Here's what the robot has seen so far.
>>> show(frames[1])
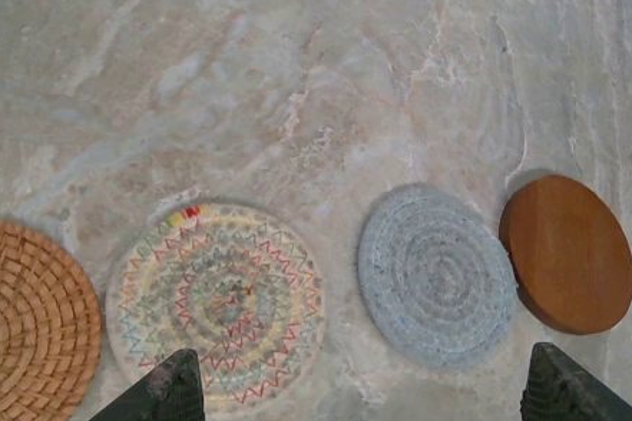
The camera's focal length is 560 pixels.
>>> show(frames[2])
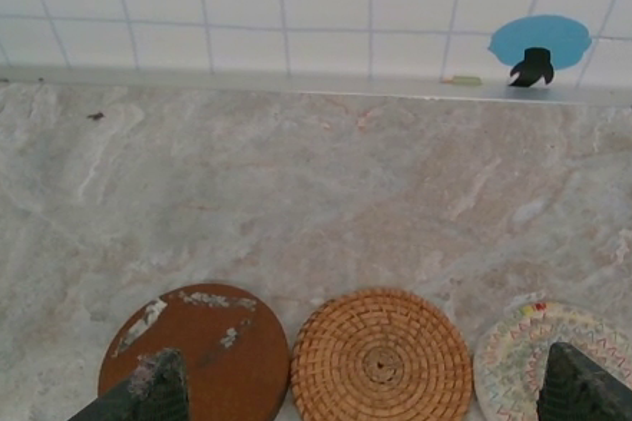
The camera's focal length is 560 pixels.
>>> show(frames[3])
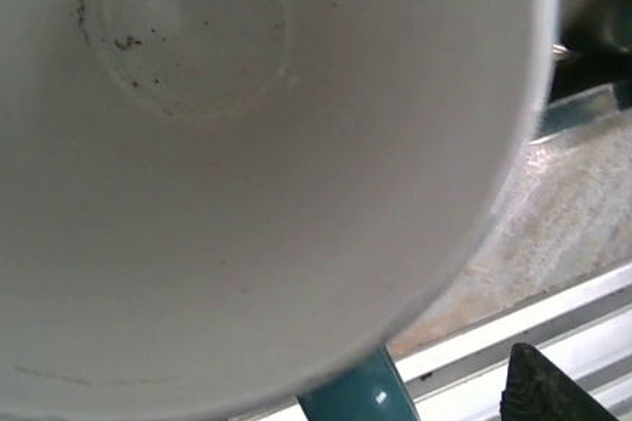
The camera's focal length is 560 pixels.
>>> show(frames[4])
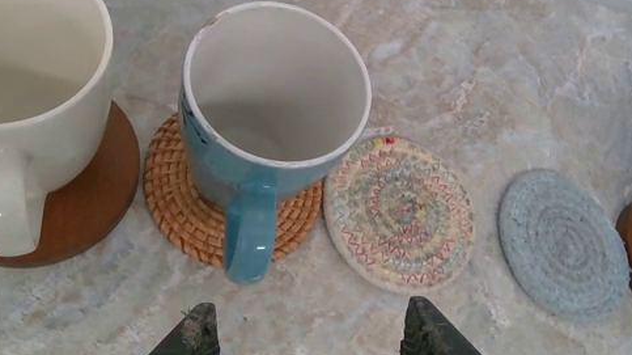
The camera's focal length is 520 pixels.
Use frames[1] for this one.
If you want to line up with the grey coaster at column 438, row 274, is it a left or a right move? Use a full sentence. To center on the grey coaster at column 438, row 274, the arm must translate right.
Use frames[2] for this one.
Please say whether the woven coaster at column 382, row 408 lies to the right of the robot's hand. yes
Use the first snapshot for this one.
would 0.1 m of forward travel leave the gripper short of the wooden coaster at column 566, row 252 yes
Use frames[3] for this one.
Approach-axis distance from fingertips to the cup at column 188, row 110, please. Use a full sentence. Measured along the approach axis, the fingertips are short of the cup at column 188, row 110 by 0.065 m.
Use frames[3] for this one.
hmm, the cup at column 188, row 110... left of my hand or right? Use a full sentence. Horizontally, the cup at column 188, row 110 is offset from the gripper to the left.
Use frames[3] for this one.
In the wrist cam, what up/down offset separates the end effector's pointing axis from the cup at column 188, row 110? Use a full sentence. In the wrist camera image, the vertical offset of the cup at column 188, row 110 from the gripper's pointing line is 0.024 m up.
